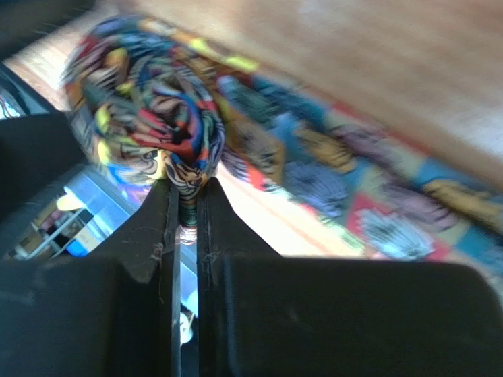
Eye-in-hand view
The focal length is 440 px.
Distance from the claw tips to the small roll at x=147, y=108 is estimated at thirty-four millimetres.
